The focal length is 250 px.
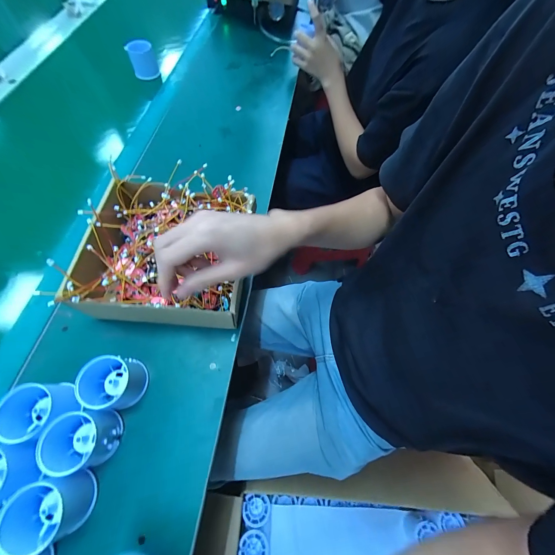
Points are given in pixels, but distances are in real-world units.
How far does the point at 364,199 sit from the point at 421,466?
55.2cm

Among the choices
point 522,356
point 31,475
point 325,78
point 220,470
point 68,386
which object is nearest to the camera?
point 522,356

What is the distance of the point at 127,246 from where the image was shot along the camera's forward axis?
13.59 inches

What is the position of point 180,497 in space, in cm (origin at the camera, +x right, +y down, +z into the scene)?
(-10.4, 23.9, 27.3)

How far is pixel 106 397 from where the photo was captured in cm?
29.1

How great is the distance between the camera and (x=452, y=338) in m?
0.256

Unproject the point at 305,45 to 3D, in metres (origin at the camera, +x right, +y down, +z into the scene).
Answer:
(0.060, -0.494, 0.537)

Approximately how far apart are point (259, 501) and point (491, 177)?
0.654 metres

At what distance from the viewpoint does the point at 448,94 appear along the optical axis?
23.9 cm

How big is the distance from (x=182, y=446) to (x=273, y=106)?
650mm

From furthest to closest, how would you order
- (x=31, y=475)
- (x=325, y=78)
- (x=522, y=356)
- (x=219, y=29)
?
(x=219, y=29) > (x=325, y=78) > (x=31, y=475) > (x=522, y=356)

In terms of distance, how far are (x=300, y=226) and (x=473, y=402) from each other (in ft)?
0.805

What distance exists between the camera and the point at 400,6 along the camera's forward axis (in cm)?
49.5

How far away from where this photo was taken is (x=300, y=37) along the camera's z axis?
0.539m

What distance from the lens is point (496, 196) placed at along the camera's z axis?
0.645 feet

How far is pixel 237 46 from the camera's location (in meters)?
0.647

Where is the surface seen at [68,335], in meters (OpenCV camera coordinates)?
(-0.273, 0.076, 0.329)

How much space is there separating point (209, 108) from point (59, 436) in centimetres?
57.2

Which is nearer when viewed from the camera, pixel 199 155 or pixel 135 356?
pixel 135 356

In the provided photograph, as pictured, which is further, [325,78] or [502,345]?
[325,78]

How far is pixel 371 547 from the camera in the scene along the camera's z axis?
0.509 m

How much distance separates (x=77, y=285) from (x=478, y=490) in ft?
2.448

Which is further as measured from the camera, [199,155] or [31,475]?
[199,155]
